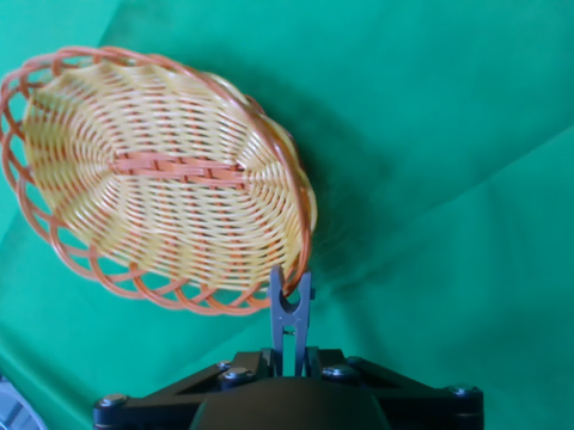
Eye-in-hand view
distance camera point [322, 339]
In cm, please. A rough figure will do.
33 centimetres.

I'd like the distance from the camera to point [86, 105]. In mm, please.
287 millimetres.

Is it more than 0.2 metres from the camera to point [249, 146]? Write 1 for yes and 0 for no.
1

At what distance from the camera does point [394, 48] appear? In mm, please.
227 millimetres.

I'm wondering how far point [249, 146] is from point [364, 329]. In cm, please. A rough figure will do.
13 centimetres.

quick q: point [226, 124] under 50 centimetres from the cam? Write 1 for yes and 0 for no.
1

